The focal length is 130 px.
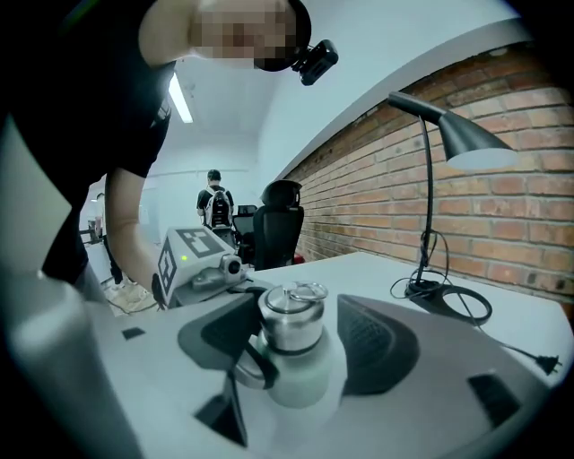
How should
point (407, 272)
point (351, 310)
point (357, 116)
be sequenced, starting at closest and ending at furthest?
point (351, 310) < point (407, 272) < point (357, 116)

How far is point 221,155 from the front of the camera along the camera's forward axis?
281.7cm

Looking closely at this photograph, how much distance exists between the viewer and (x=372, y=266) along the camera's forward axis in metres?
0.45

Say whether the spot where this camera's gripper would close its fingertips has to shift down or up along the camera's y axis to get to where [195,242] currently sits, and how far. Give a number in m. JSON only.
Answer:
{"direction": "up", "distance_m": 0.037}

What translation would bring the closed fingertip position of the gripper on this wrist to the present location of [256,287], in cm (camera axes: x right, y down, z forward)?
(-4.0, 2.6, 6.7)

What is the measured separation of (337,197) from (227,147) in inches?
129.22

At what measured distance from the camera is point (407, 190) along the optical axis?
40.4 cm

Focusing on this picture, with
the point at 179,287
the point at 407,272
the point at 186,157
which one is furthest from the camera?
the point at 186,157

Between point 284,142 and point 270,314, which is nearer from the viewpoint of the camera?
point 270,314

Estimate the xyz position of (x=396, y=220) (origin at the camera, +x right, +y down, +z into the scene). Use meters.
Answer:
(0.423, -0.034, 0.460)

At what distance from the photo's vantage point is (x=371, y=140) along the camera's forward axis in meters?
0.51

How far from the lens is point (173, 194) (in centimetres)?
246.4

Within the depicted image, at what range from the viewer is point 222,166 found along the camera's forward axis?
2846 millimetres

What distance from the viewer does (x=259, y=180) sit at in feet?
9.44

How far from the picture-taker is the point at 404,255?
430 millimetres

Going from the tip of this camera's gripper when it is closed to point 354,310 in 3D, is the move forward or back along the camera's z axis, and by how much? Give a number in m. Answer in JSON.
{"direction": "back", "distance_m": 0.037}

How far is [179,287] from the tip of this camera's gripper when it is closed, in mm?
107

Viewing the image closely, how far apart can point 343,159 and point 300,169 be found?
2.041 ft

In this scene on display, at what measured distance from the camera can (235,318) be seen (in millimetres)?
68

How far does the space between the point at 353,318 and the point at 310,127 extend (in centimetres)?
99.6

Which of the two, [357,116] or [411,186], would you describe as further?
[357,116]

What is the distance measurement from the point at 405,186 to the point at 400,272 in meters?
0.32

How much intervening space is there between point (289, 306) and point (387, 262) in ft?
1.81

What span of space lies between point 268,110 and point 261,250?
7.805 ft

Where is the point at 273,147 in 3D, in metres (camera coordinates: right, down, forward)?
(-0.217, -1.087, 1.629)

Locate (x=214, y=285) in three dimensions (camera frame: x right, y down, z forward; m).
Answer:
(-0.087, 0.064, 0.138)

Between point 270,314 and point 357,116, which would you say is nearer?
point 270,314
